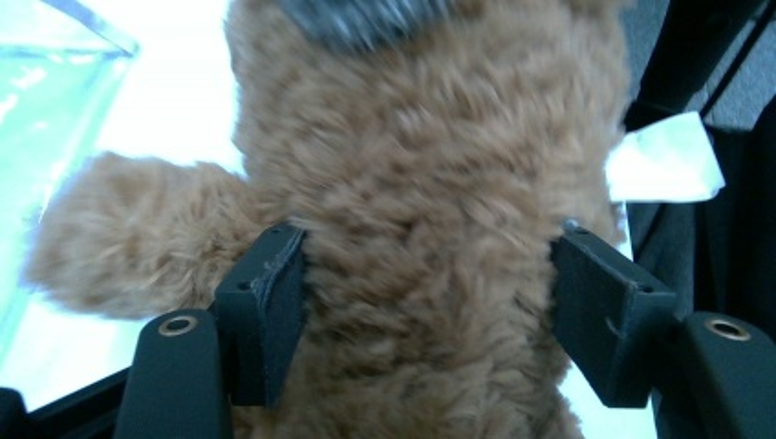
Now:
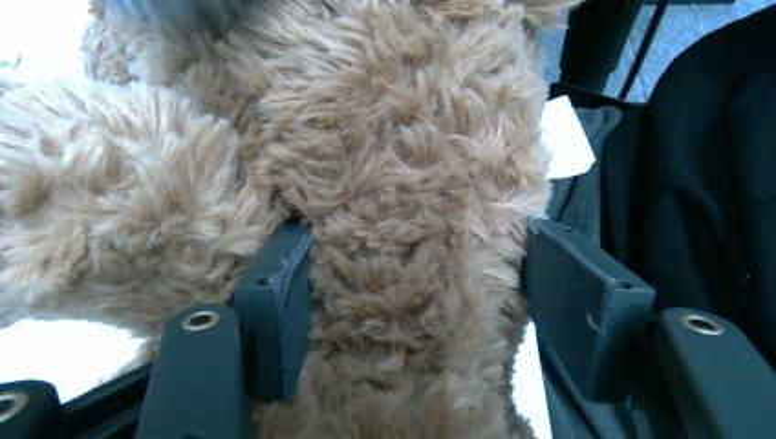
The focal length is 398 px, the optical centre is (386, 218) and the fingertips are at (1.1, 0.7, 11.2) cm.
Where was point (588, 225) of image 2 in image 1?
[679, 256]
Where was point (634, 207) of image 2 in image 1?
[736, 242]
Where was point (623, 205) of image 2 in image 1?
[723, 239]
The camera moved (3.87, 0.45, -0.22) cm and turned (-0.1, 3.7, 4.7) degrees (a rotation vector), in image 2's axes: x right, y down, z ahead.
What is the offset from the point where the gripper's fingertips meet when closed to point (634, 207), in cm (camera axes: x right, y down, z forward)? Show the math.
Match in image 1: (736, 242)
Lens distortion: small
Corrected for the turn = (736, 242) rotated by (0.1, -3.7, -4.7) degrees = (694, 214)
Disparity in x = 694 − 634 = 60 px
Pixels from centre = 694 − 386 = 308 px
Depth = (focal length × move right − pixels from centre × move ahead) / disparity = (398 × 3.87 − 308 × (-0.22)) / 60 = (1540.26 − (-67.76)) / 60 = 1608.02 / 60 = 26.8 cm
Right of the camera ≈ 16.9 cm
Down from the camera ≈ -0.8 cm
Offset = (right, down, depth) − fingertips = (16.9, -0.8, 26.8) − (1.1, 0.7, 11.2) = (15.8, -1.5, 15.6) cm
Between the fingers? no
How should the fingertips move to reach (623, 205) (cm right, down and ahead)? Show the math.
Match in image 1: (723, 239)
Lens distortion: small
Corrected for the turn = (723, 239) rotated by (0.1, -3.7, -4.7) degrees = (682, 212)
Disparity in x = 682 − 623 = 59 px
Pixels from centre = 682 − 386 = 296 px
Depth = (focal length × move right − pixels from centre × move ahead) / disparity = (398 × 3.87 − 296 × (-0.22)) / 59 = (1540.26 − (-65.12)) / 59 = 1605.38 / 59 = 27.2 cm
Right of the camera = (x − centre x) × depth / focal length = (623 − 386) × 27.2 / 398 = 16.2 cm
Down from the camera = (y − centre y) × depth / focal length = (205 − 218) × 27.2 / 398 = -0.9 cm
Offset = (right, down, depth) − fingertips = (16.2, -0.9, 27.2) − (1.1, 0.7, 11.2) = (15.1, -1.6, 16.0) cm
Between the fingers? no
